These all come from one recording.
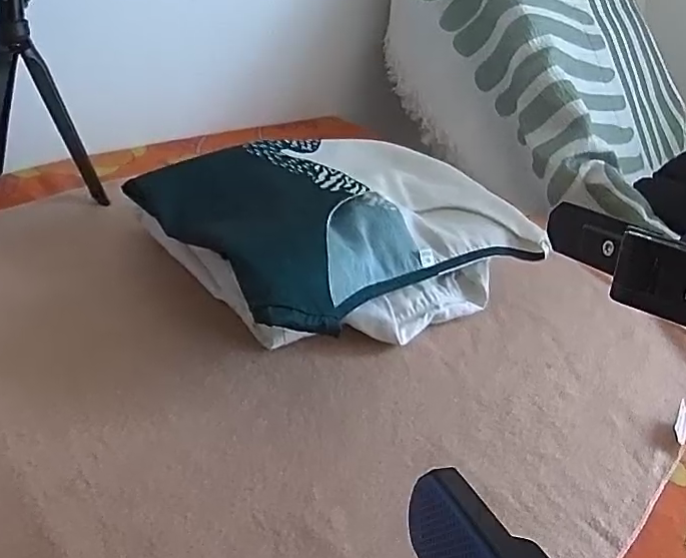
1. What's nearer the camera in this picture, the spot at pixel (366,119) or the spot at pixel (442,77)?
The spot at pixel (442,77).
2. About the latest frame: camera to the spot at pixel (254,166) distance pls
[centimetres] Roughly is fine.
47 cm.
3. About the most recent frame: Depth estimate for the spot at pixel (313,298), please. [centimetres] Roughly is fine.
38 cm.
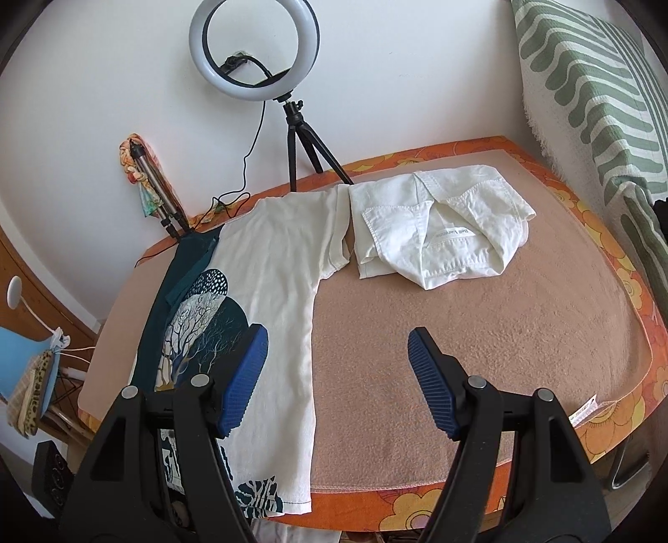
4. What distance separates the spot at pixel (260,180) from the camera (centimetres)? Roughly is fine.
61 cm.
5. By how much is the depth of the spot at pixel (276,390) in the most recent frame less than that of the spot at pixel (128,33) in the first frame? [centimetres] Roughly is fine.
33 cm.
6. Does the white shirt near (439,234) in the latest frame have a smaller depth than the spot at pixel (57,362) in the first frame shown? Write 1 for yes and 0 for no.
1
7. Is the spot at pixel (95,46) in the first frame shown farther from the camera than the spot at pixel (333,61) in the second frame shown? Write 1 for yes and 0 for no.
1
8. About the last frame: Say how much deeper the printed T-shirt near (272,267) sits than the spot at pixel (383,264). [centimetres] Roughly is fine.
9 cm.
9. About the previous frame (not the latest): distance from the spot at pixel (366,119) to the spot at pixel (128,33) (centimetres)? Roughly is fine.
44 cm.
